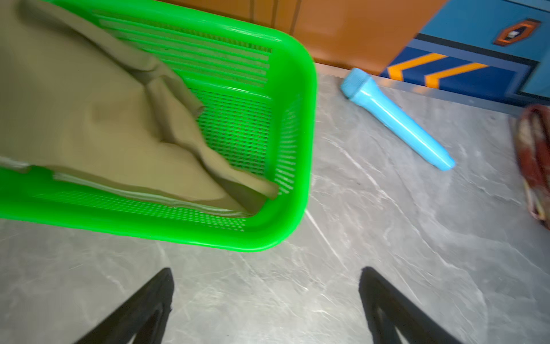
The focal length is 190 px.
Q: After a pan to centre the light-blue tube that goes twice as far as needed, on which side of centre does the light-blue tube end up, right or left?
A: Left
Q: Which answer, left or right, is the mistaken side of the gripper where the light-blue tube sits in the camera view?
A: Left
